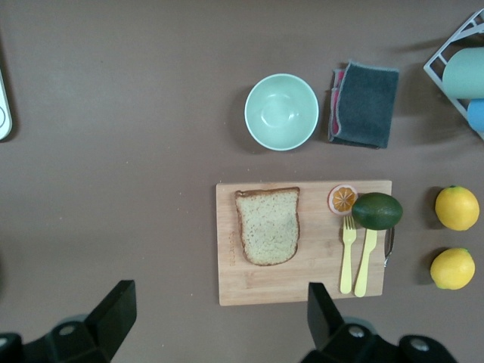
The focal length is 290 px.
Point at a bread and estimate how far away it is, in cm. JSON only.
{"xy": [269, 230], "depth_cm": 53.0}
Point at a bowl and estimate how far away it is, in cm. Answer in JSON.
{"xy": [281, 103], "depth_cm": 49.8}
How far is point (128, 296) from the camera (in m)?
0.142
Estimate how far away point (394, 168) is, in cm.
55.3
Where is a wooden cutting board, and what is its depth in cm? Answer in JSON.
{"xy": [246, 283], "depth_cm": 55.8}
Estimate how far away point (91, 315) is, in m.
0.116
